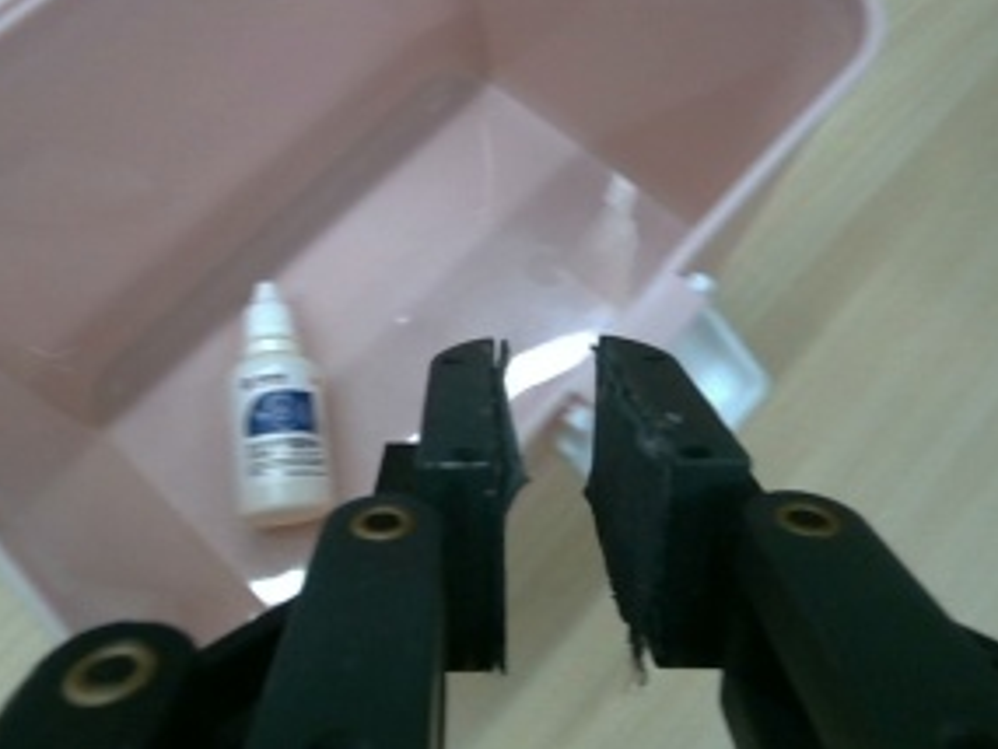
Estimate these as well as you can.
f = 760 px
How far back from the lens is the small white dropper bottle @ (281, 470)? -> Around 233 mm
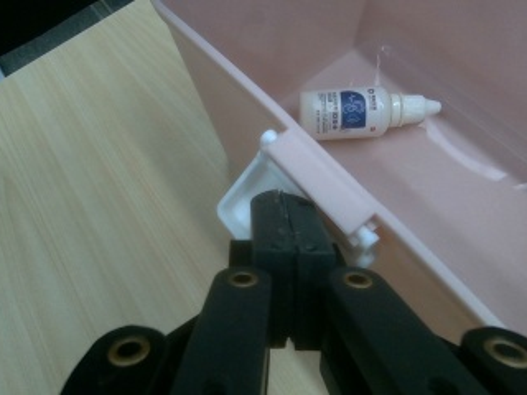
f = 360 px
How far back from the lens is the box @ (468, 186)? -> Around 211 mm
